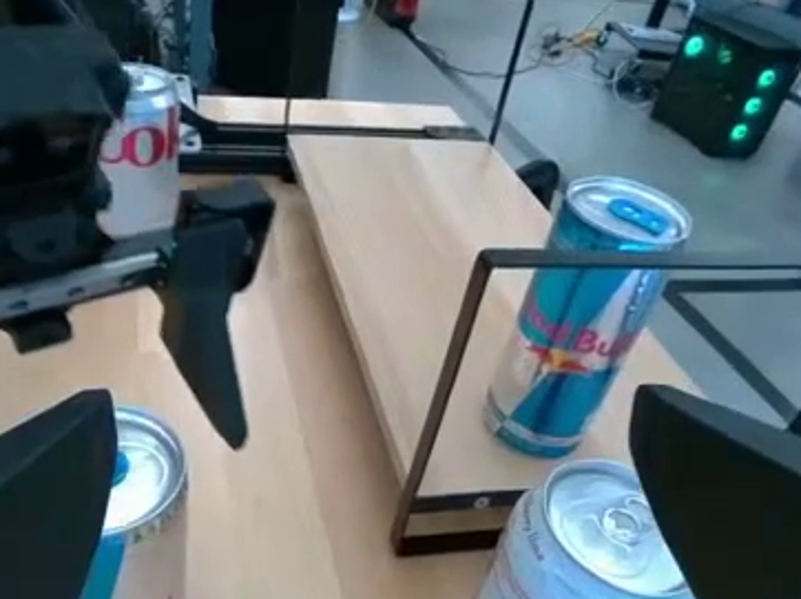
To grasp the silver can seen at (142, 138), the jaws have to slide left.
In the gripper's forward direction, the gap from the tips to the silver can seen at (142, 138) measures 16.6 inches.
